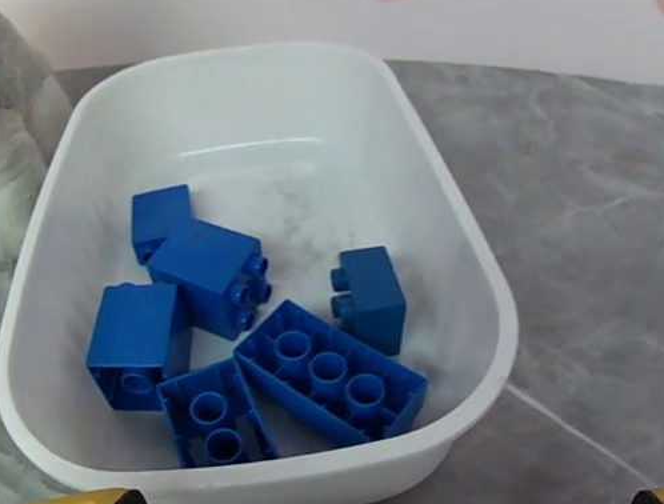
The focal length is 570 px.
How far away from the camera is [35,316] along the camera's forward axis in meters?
0.173

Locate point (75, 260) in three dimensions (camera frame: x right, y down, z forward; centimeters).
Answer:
(-11.0, 0.4, 22.1)

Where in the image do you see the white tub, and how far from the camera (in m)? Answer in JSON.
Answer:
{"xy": [276, 123], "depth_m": 0.324}

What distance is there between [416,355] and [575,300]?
0.281 ft

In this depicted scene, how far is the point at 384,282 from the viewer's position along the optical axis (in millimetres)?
212

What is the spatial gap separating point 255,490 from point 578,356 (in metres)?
0.158

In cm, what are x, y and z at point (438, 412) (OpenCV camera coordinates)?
(3.8, 5.8, 19.6)

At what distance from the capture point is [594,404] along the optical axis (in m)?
0.206

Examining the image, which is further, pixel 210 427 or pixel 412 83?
pixel 412 83

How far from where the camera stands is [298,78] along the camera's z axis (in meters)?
0.309

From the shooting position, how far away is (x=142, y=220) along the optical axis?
26.5 cm

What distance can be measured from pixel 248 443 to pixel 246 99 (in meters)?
0.198

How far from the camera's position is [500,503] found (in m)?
0.179

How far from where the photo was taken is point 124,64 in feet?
1.455

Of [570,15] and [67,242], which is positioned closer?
[67,242]

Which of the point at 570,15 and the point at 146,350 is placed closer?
the point at 146,350

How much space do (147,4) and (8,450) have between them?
354 mm

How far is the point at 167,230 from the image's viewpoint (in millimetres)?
260
